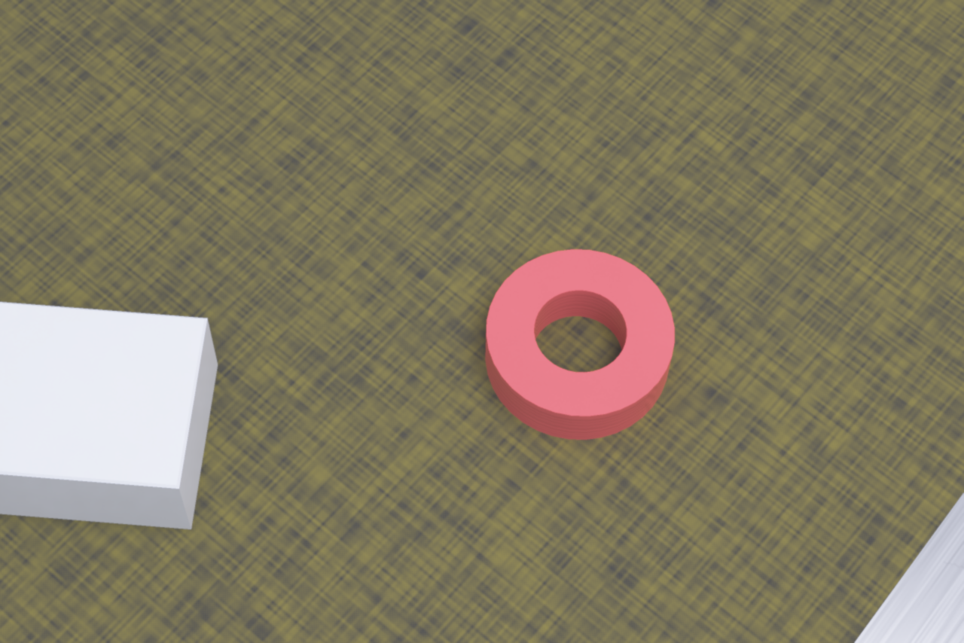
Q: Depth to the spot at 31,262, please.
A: around 0.706 meters
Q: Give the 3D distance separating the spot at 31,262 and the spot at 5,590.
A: around 0.125 meters
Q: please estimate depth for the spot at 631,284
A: around 0.684 meters
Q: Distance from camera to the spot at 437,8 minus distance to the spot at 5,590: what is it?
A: around 0.115 meters
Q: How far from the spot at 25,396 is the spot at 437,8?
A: around 0.231 meters
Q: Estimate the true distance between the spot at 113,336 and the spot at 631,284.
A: around 0.178 meters
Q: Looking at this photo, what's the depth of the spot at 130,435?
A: around 0.635 meters
